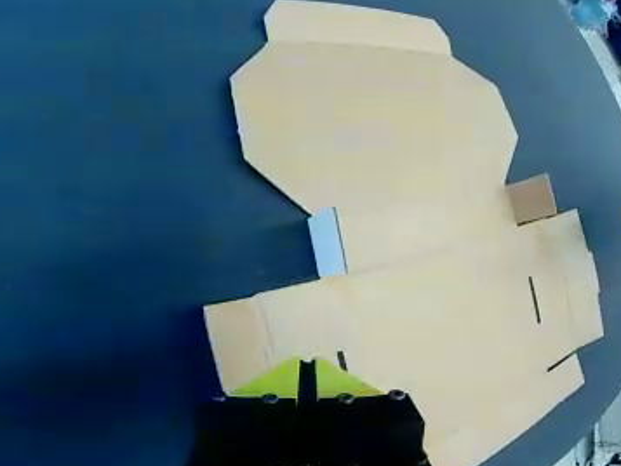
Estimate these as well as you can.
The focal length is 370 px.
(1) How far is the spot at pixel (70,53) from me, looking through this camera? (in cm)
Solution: It's about 19.9 cm away.
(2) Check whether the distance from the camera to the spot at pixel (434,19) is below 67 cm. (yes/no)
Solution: yes
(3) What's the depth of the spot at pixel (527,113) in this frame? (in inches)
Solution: Maybe 13.3 in.
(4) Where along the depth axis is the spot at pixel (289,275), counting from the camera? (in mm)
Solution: Roughly 217 mm.
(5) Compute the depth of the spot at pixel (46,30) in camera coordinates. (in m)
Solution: 0.194 m, roughly.
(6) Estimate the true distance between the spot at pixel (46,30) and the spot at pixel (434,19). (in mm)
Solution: About 361 mm apart.
